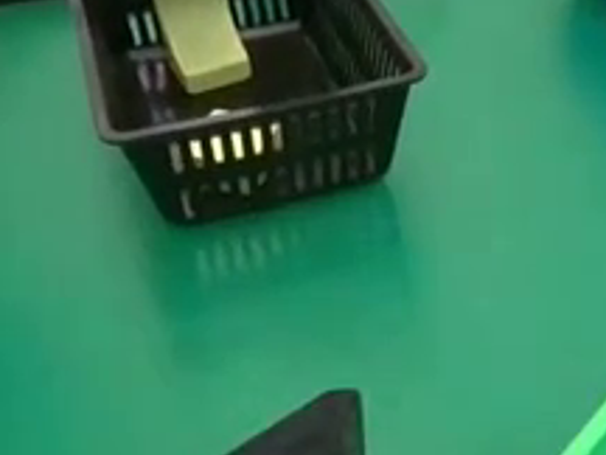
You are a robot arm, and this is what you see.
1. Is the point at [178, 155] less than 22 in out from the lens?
Yep.
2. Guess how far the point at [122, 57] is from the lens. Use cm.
41.0 cm.
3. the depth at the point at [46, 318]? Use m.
0.325 m.
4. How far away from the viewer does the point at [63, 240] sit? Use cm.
35.3 cm.
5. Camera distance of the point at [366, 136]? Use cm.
33.0 cm.
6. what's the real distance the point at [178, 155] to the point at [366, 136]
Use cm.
6.5 cm.
